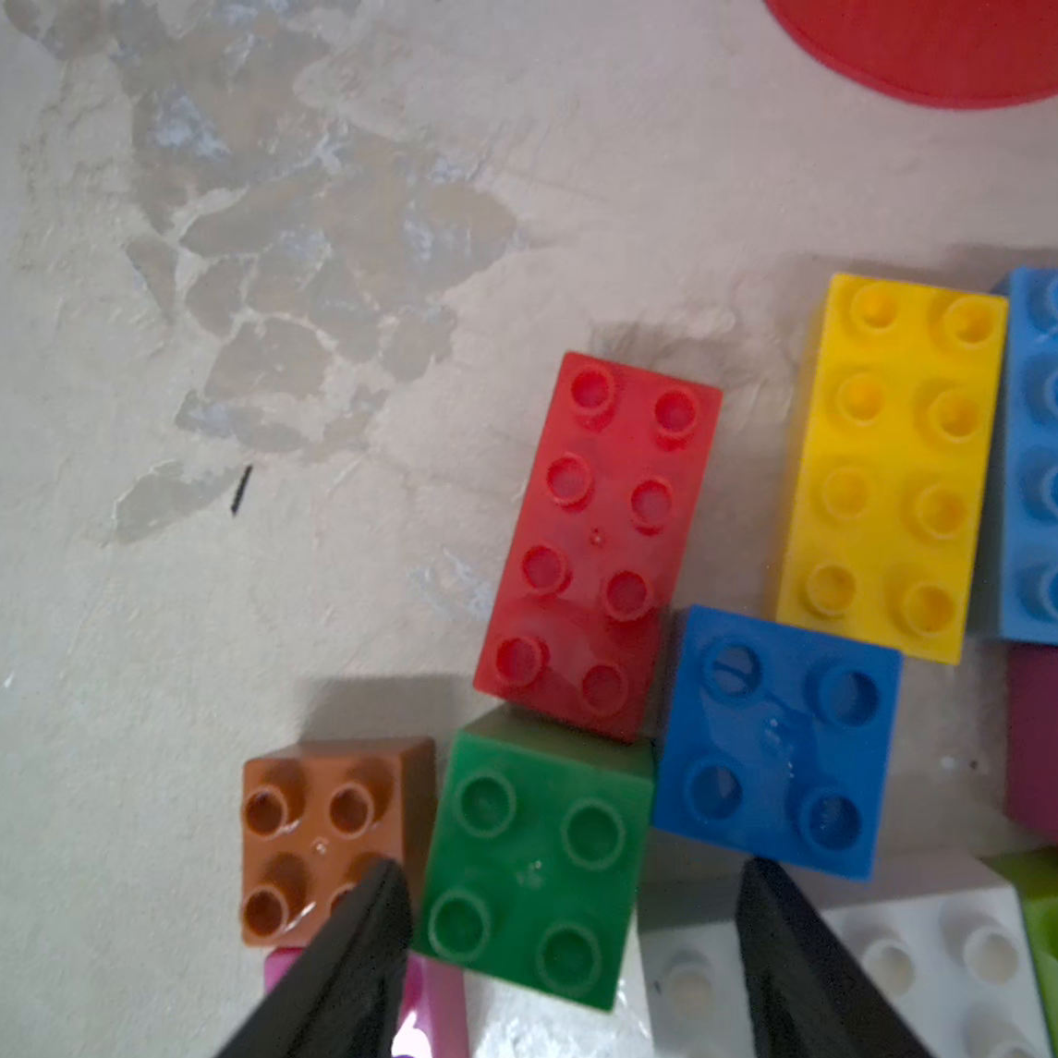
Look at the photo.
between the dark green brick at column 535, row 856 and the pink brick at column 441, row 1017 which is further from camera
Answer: The pink brick.
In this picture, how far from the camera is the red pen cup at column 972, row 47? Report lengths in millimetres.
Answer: Roughly 126 mm.
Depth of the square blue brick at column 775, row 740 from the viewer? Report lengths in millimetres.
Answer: About 93 mm.
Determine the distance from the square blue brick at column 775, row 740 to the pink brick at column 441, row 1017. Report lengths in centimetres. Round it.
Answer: About 8 cm.
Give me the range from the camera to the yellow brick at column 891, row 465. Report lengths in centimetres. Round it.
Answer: Around 11 cm.
